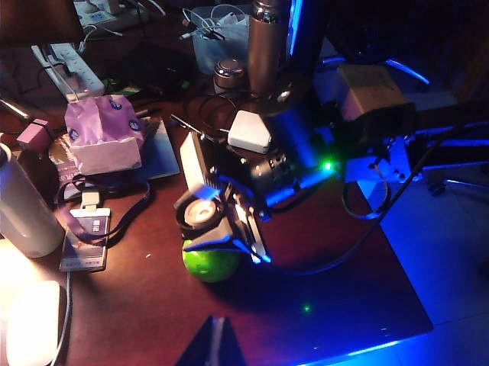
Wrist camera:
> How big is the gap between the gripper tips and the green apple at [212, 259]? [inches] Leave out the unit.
14.6
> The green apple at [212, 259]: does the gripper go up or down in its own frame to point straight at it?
down
